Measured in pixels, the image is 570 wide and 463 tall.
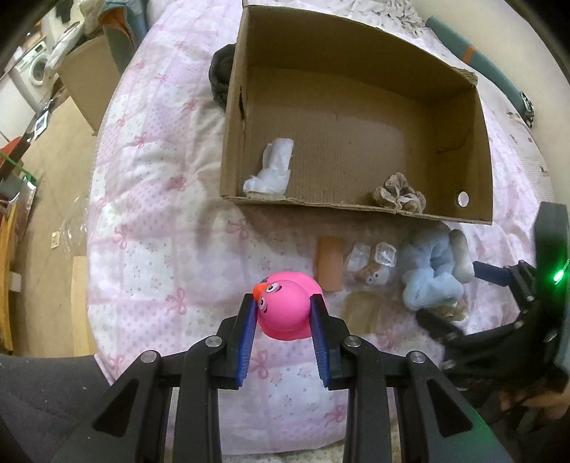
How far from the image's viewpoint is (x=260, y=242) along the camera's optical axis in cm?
19.5

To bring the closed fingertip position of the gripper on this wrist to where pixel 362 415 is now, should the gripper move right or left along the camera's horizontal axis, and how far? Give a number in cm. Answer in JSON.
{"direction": "right", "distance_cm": 2.3}

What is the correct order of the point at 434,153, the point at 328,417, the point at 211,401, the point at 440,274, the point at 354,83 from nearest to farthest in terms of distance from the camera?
the point at 211,401, the point at 328,417, the point at 440,274, the point at 354,83, the point at 434,153

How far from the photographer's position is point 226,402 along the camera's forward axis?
13.9 cm

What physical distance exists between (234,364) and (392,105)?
32.2cm

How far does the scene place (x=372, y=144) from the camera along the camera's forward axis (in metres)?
0.229

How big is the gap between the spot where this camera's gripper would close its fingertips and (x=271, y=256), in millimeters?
66

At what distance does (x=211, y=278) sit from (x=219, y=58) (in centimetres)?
27.6

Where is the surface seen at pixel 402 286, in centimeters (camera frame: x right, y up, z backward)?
(12.5, -4.6, -20.2)

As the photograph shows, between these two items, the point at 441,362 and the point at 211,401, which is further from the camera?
the point at 441,362

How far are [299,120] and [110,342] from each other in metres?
0.297

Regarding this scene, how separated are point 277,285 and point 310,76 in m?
0.247

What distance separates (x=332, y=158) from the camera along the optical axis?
224 millimetres

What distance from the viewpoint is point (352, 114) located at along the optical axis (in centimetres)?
22.3

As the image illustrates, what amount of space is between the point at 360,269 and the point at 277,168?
0.124 meters

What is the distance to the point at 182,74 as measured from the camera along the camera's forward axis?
24.4 centimetres

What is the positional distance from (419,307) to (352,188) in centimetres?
14.2

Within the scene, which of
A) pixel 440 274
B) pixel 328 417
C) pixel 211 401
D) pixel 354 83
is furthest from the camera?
pixel 354 83

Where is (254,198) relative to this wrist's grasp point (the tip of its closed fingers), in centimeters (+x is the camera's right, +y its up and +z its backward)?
(-1.7, 6.1, 0.0)

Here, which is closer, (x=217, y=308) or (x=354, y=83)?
(x=217, y=308)

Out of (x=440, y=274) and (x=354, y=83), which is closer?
(x=440, y=274)

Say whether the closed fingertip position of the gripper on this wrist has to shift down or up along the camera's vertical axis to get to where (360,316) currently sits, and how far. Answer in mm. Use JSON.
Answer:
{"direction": "down", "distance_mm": 36}

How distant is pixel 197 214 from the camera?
0.620 feet

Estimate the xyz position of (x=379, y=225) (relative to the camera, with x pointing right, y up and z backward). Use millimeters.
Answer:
(101, 18, -214)

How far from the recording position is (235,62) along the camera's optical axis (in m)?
0.112

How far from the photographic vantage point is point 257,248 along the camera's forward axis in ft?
0.630

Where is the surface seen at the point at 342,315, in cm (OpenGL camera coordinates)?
(5.5, -6.7, -18.9)
